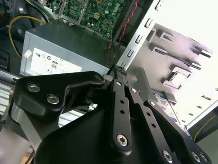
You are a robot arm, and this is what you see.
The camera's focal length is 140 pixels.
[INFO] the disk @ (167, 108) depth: 14.1in
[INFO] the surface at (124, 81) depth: 5.6in
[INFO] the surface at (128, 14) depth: 6.8in
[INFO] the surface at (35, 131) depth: 2.6in
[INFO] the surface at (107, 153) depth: 2.5in
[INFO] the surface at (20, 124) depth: 3.0in
